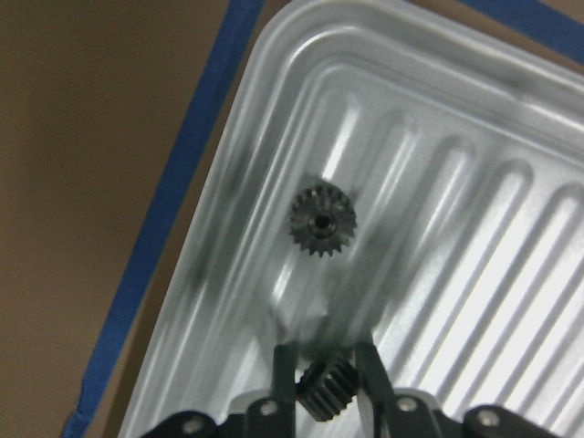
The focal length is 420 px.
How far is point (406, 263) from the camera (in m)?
0.145
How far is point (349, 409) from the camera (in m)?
0.160
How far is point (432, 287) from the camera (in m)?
0.146
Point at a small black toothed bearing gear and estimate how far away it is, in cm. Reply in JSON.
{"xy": [327, 387], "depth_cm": 14.2}
